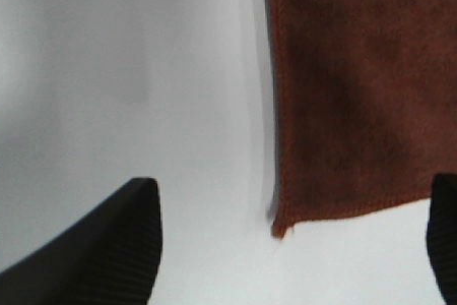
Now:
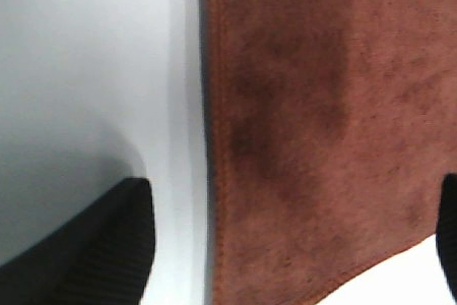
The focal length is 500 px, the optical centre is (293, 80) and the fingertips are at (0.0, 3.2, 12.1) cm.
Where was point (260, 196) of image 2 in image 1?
[317, 97]
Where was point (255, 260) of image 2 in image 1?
[316, 155]
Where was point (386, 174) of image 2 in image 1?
[443, 105]
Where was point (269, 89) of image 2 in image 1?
[319, 8]
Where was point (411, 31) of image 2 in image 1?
out of view
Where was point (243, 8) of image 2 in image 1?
out of view
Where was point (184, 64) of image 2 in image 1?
out of view
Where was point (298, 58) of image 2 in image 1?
out of view
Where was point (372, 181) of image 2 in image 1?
[427, 108]
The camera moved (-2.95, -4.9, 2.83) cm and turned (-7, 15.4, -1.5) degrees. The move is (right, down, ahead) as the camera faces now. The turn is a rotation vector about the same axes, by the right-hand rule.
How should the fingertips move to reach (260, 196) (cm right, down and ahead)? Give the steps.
Same point in image 1: (317, 97)
Lens distortion: small
With the camera's turn undone = (317, 97) rotated by (7, -15.4, 1.5) degrees = (181, 34)
Shift in y = 34 - 196 = -162 px
Pixels from centre = 34 - 80 = -46 px
Depth = (focal length × move down - pixels from centre × move ahead) / shift = (500 × (-4.9) - (-46) × 2.83) / (-162) = (-2450 - (-130.18)) / (-162) = -2319.82 / (-162) = 14.3 cm
Right of the camera = (x - centre x) × depth / focal length = (260 - 293) × 14.3 / 500 = -0.9 cm
Down from the camera = (y - centre y) × depth / focal length = (196 - 80) × 14.3 / 500 = 3.3 cm
From the fingertips = (right, down, depth) - fingertips = (-0.9, 3.3, 14.3) - (0.0, 3.2, 12.1) = (-0.9, 0.1, 2.2) cm
If I closed now, would that point be between the fingertips? no
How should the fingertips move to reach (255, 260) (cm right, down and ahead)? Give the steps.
Same point in image 1: (316, 155)
Lens distortion: small
With the camera's turn undone = (316, 155) rotated by (7, -15.4, 1.5) degrees = (179, 93)
Shift in y = 93 - 260 = -167 px
Pixels from centre = 93 - 80 = 13 px
Depth = (focal length × move down - pixels from centre × move ahead) / shift = (500 × (-4.9) - 13 × 2.83) / (-167) = (-2450 - 36.79) / (-167) = -2486.79 / (-167) = 14.9 cm
Right of the camera = (x - centre x) × depth / focal length = (255 - 293) × 14.9 / 500 = -1.1 cm
Down from the camera = (y - centre y) × depth / focal length = (260 - 80) × 14.9 / 500 = 5.4 cm
From the fingertips = (right, down, depth) - fingertips = (-1.1, 5.4, 14.9) - (0.0, 3.2, 12.1) = (-1.1, 2.2, 2.8) cm
If I closed now, would that point be between the fingertips? no
